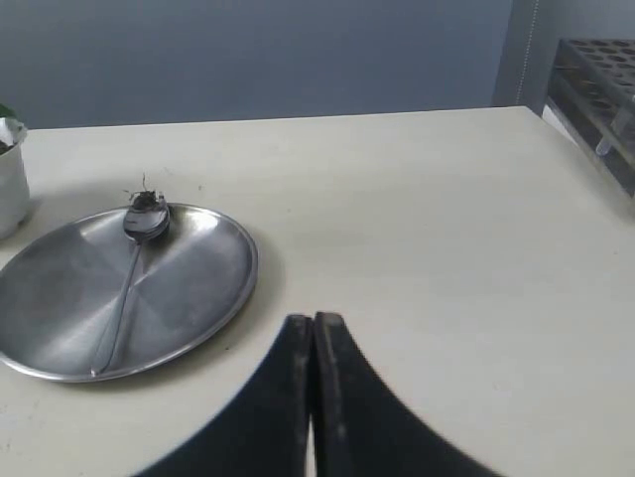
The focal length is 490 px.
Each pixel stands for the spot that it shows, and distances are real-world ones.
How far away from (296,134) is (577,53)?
346 mm

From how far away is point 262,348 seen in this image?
0.347 meters

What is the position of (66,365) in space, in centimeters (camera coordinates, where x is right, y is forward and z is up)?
(-16.4, 32.6, -9.7)

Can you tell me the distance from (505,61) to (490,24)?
84 millimetres

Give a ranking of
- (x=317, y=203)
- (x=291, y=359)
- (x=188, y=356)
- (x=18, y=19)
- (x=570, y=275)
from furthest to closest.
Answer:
(x=18, y=19) > (x=317, y=203) > (x=570, y=275) > (x=188, y=356) > (x=291, y=359)

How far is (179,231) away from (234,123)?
10.23 inches

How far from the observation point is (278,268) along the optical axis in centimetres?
41.6

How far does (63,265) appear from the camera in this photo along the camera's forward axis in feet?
1.334

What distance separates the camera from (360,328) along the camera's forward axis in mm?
360

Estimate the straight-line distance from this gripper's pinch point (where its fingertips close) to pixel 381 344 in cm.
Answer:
23.9

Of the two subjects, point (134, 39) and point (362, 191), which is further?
point (134, 39)

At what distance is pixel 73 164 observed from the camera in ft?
1.884

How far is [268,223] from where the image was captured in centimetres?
47.2

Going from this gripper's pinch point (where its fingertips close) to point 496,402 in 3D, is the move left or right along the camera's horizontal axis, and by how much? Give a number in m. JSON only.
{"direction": "right", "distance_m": 0.113}

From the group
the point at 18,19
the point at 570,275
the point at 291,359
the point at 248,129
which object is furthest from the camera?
the point at 18,19

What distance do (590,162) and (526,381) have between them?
33.8cm

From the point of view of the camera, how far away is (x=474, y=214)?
47.9 centimetres

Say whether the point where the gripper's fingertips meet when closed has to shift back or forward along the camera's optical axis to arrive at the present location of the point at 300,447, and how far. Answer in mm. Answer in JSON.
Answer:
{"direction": "back", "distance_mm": 54}

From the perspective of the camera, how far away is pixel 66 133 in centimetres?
64.4

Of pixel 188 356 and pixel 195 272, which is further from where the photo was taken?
pixel 195 272

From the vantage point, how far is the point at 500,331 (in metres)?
0.356

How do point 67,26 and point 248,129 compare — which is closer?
point 248,129

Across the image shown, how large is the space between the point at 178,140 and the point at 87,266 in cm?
25.5

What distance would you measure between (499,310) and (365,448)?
0.337m

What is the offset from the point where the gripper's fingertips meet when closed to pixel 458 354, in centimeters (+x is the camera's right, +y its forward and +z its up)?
(9.9, 22.0, -6.2)

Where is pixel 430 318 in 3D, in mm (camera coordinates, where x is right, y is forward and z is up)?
(85, 367, -75)

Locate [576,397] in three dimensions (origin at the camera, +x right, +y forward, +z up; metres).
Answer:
(0.164, 0.311, -0.113)
